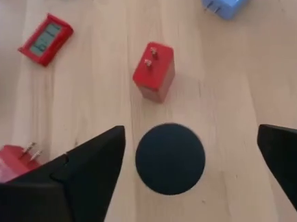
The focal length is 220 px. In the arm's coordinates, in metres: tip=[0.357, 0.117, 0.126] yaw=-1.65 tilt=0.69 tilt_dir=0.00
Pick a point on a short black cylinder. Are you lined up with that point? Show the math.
Short black cylinder: at (169, 157)
Spot straight below the gripper: (194, 146)
Offset right in the image ≈ -0.016 m
Offset up in the image ≈ -0.007 m
Image right, in the arm's axes = (cos(yaw), sin(yaw)) = (cos(-1.65), sin(-1.65)) = (-0.079, -0.997)
Image up, in the arm's axes = (-sin(yaw), cos(yaw)) = (0.997, -0.079)
Move = offset right * image right + offset up * image up = -0.016 * (-0.079, -0.997) + (-0.007) * (0.997, -0.079) = (-0.006, 0.017) m
New position = tip + move = (0.357, 0.117) + (-0.006, 0.017) = (0.351, 0.134) m
Length of the move = sqrt((-0.006)^2 + 0.017^2) = 0.018 m
Lined up (within 0.02 m)? 0.018 < 0.02, so yes
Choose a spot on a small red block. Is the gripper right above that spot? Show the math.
Small red block: at (154, 72)
Spot straight below the gripper: (194, 146)
Offset right in the image ≈ -0.035 m
Offset up in the image ≈ 0.075 m
Image right, in the arm's axes = (cos(yaw), sin(yaw)) = (cos(-1.65), sin(-1.65)) = (-0.079, -0.997)
Image up, in the arm's axes = (-sin(yaw), cos(yaw)) = (0.997, -0.079)
Move = offset right * image right + offset up * image up = -0.035 * (-0.079, -0.997) + 0.075 * (0.997, -0.079) = (0.078, 0.029) m
New position = tip + move = (0.357, 0.117) + (0.078, 0.029) = (0.435, 0.146) m
Length of the move = sqrt(0.078^2 + 0.029^2) = 0.083 m
Lined up (within 0.02 m)? 0.083 >= 0.02, so no
